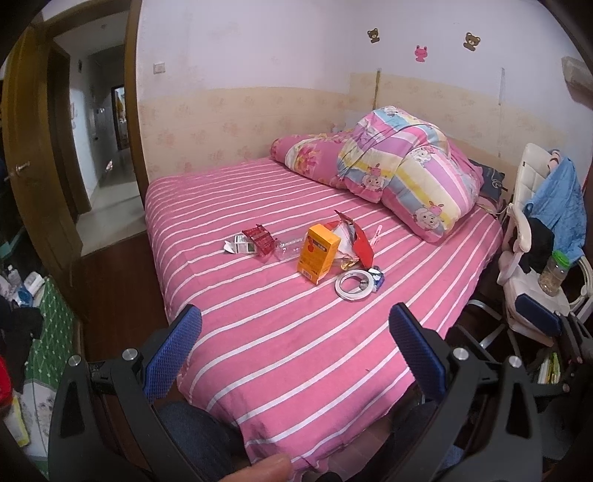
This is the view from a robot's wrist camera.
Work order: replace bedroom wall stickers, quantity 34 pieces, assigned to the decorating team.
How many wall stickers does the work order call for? 34 pieces
How far does the spot at (166,283) lie from the point of view of this shot? Give it in inches. Leave out the unit. 25.4
how far away is the spot at (255,195) from the camera in this shot
Give it in inches. Leave out the unit. 40.5
Which is the more distant of the pink striped bed at (282,334) and the spot at (288,412)? pink striped bed at (282,334)
For this image, determine the depth of the spot at (261,242). Give it in inches. Leave out the unit. 26.1
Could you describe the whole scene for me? A bed with a pink and white striped sheet fills the middle of a bedroom, with a bunched-up colourful quilt near the wall and a small pile of items, including an orange box and a roll of tape, on top. An open door on the left leads to a hallway, and a white chair with a blue cloth and a jar on it stands on the right. Dark gripper arms with blue pads reach in from the bottom of the view.
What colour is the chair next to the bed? White
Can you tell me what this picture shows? It shows a bedroom with a striped bed that has a few small items lying on it, seen between the arms of a gripper device.
